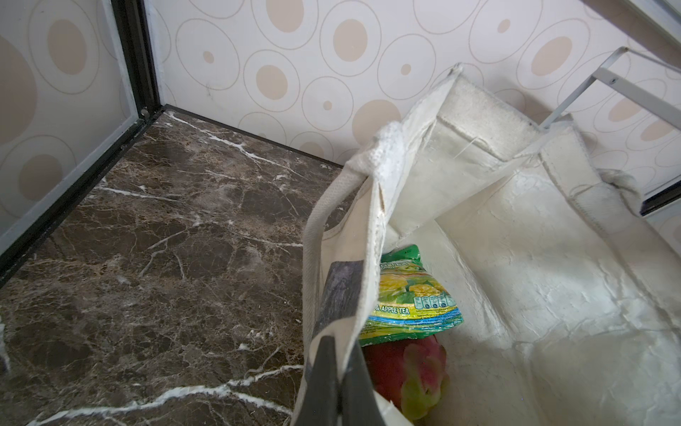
Please tell me the depth of the dragon fruit located at <405, 368> as seen from the camera. (Unit: m)
Answer: 0.238 m
Checking: how far is the green packet located at <409, 298> from my camera right now in m?
Answer: 0.250 m
How much distance separates the camera from pixel <400, 94> in m?
Answer: 0.467 m
Depth difference? pixel <442, 279> vs. pixel <557, 157>. (Unit: m)
Answer: 0.101 m
